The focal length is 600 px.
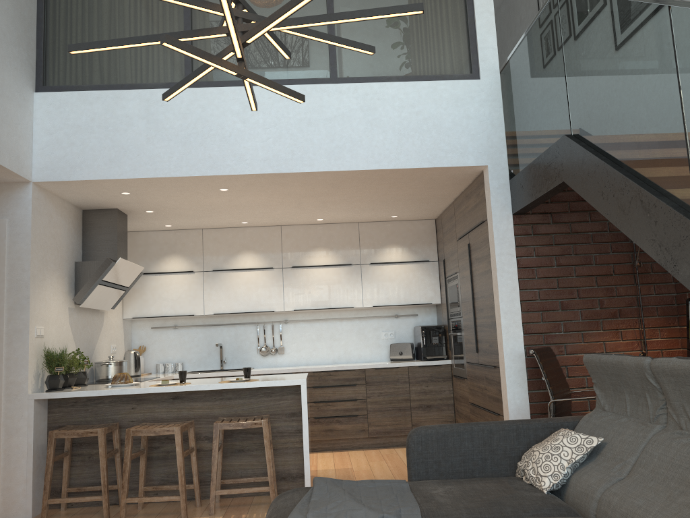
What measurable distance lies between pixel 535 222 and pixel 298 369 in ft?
9.35

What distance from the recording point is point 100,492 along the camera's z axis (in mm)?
4395

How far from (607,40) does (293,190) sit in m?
2.74

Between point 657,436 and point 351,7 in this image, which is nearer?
point 657,436

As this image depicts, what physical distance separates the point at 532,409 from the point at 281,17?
3.55m

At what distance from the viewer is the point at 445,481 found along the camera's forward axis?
9.55 feet

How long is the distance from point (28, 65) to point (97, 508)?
130 inches

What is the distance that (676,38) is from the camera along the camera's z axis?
253 centimetres

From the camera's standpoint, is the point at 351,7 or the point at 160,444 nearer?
the point at 160,444

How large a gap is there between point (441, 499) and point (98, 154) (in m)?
3.49

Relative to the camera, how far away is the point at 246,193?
5111 millimetres

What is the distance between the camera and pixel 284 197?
5.35m

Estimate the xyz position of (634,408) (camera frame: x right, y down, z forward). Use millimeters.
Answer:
(1319, 680, 2724)

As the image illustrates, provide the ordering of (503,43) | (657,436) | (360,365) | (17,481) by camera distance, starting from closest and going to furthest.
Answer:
(657,436) < (17,481) < (360,365) < (503,43)

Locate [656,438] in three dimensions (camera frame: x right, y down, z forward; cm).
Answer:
(126, 73, 242)

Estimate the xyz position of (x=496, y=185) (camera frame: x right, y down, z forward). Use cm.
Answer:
(117, -57, 462)

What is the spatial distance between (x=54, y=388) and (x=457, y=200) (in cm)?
376

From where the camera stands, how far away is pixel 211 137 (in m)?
4.56

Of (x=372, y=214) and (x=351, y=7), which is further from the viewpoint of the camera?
(x=372, y=214)

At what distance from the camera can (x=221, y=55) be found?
6.64 feet

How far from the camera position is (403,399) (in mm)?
6148

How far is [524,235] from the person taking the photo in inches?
180

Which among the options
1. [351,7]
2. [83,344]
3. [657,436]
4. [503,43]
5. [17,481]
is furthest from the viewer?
[503,43]
